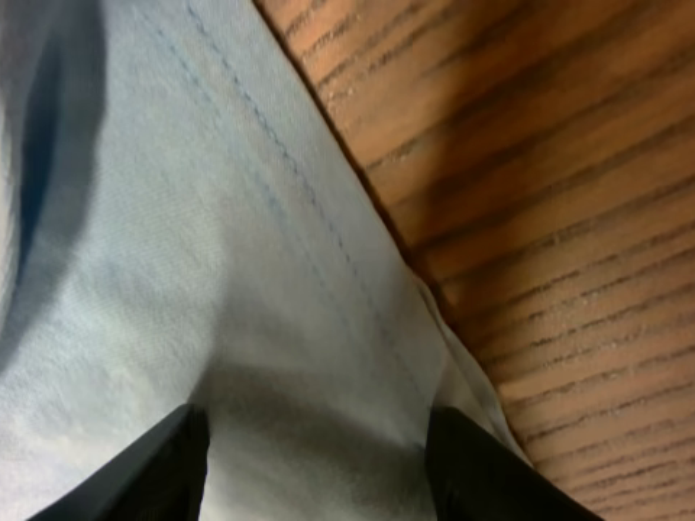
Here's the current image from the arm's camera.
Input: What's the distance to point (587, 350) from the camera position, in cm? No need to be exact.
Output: 9 cm
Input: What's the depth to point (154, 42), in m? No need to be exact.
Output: 0.08 m
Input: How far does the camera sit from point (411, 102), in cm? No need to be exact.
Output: 8 cm
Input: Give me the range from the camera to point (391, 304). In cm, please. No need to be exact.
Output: 9 cm
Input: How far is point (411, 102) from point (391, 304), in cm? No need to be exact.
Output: 4 cm
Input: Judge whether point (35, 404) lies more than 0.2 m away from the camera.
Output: Nope
